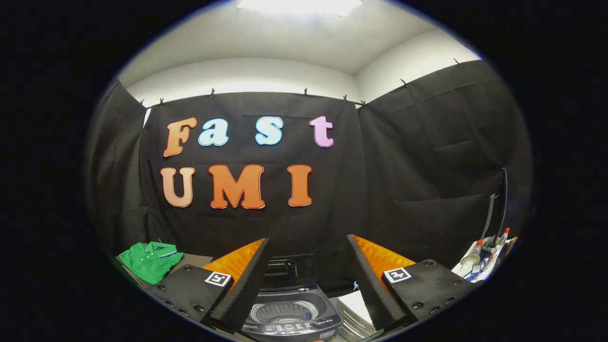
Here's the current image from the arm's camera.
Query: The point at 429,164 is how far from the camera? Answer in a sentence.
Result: Relative to the camera, the point at 429,164 sits at a depth of 815mm.
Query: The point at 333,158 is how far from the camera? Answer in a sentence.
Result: Relative to the camera, the point at 333,158 sits at a depth of 1246mm.
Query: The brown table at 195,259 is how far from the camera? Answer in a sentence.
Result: Relative to the camera, the brown table at 195,259 sits at a depth of 407mm.
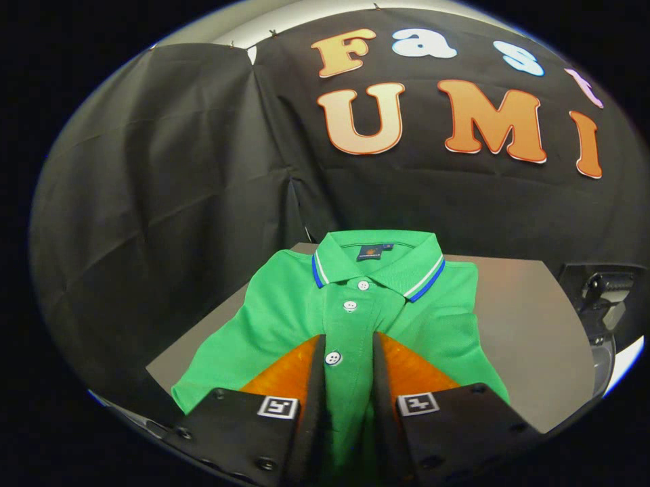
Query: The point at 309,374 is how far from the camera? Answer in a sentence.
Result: Relative to the camera, the point at 309,374 sits at a depth of 89mm.
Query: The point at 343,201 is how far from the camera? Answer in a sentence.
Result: Relative to the camera, the point at 343,201 sits at a depth of 977mm.
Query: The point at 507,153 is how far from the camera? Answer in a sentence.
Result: Relative to the camera, the point at 507,153 sits at a depth of 504mm.
